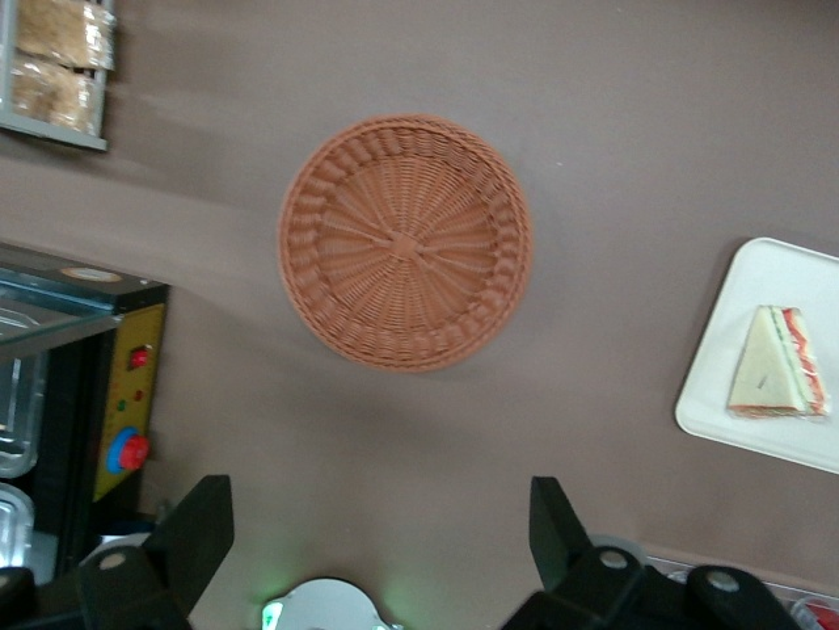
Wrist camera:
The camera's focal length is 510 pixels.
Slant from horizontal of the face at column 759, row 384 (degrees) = 90
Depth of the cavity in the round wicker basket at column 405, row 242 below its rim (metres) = 0.043
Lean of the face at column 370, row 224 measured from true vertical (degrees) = 87
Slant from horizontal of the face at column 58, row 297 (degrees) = 9
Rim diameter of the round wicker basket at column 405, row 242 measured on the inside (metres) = 0.274
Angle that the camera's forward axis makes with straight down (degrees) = 10
